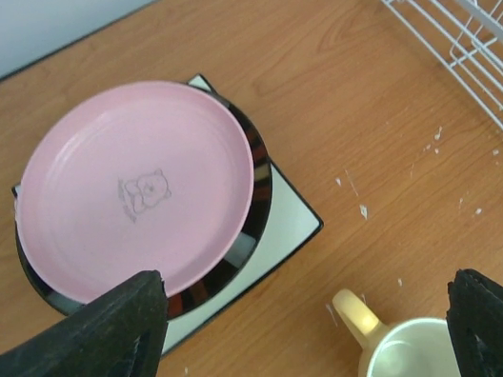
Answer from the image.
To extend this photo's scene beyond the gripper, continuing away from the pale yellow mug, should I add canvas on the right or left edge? left
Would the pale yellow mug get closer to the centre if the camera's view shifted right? yes
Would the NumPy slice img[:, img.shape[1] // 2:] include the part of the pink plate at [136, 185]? no
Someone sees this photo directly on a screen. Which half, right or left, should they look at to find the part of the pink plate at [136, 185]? left
